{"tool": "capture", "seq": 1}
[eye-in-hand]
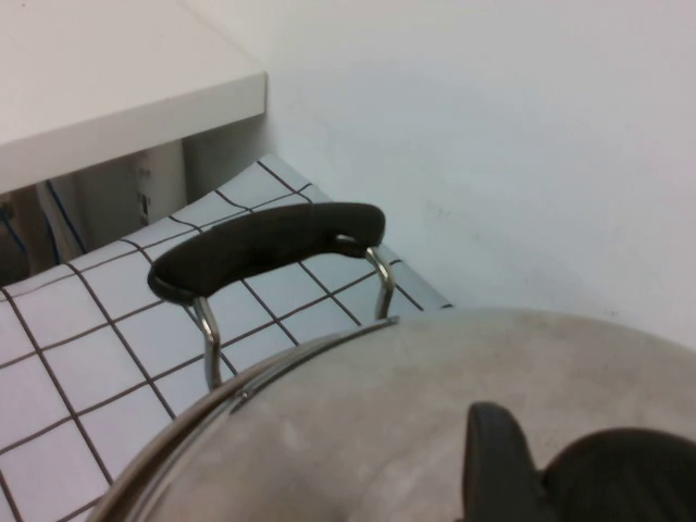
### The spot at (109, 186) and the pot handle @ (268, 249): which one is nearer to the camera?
The pot handle @ (268, 249)

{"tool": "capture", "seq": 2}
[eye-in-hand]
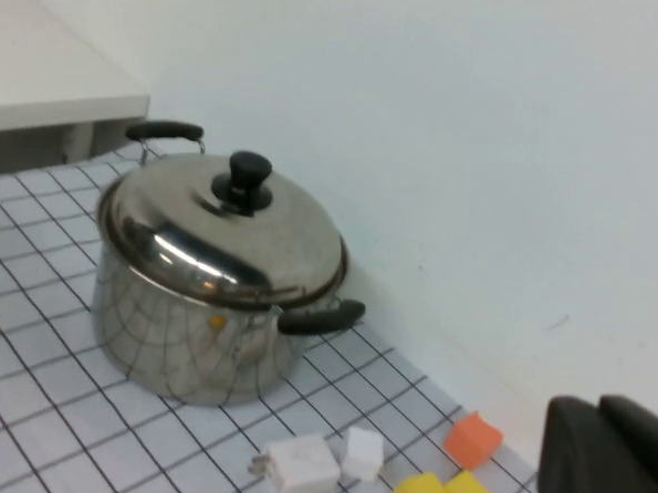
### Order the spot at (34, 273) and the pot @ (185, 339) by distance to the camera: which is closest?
The pot @ (185, 339)

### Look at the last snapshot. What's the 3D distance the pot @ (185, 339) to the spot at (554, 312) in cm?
33 cm

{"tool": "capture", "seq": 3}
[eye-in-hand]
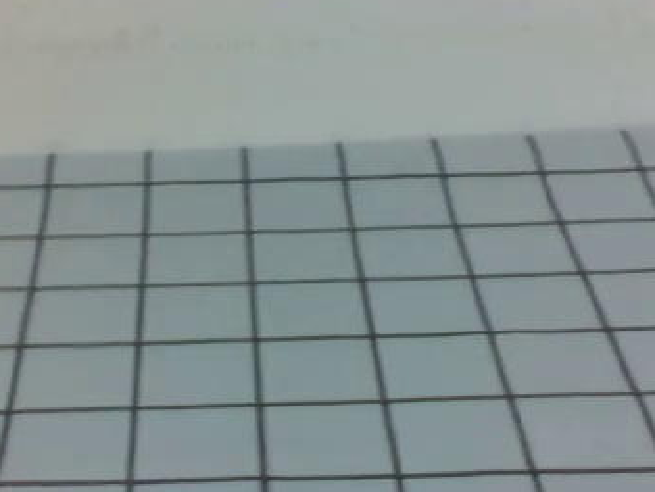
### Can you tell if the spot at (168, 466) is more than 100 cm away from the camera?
No

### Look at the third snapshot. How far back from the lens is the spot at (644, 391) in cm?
47 cm

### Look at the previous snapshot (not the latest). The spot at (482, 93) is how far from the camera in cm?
61 cm

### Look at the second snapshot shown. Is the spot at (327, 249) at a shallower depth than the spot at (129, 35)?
Yes

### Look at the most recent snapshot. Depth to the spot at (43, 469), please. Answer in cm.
41 cm

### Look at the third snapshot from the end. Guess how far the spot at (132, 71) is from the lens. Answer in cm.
48 cm

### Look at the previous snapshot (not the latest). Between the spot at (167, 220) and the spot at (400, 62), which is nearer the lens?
The spot at (167, 220)

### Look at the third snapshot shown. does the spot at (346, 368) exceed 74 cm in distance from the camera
No

